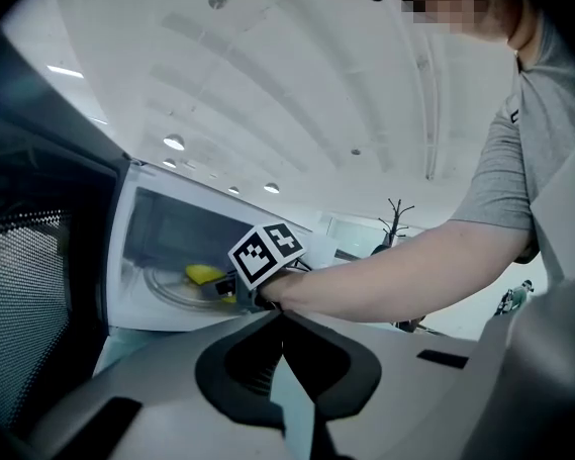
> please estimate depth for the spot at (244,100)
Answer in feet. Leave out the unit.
9.1
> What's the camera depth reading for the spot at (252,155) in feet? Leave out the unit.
15.7
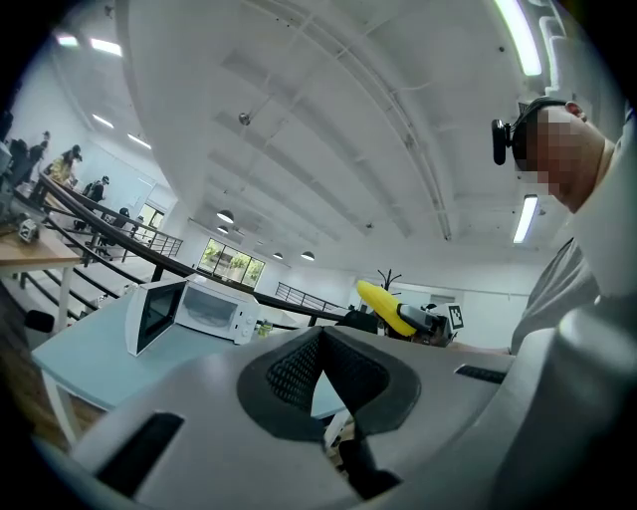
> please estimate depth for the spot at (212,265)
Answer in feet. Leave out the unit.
19.4
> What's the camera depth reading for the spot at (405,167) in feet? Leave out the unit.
7.3
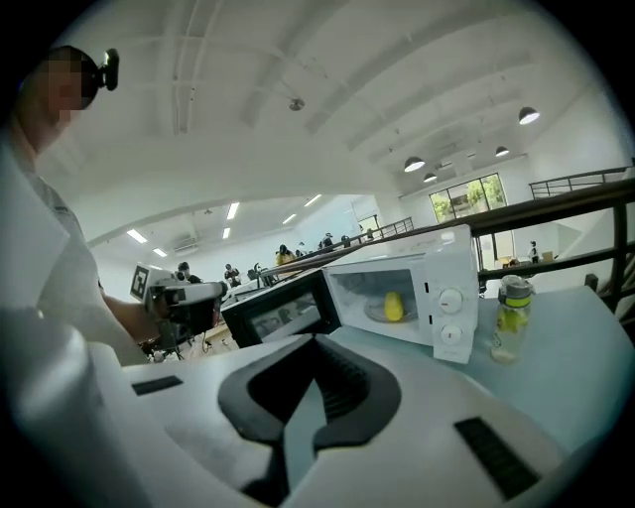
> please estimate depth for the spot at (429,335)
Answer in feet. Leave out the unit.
0.9
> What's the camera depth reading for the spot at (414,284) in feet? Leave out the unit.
0.9
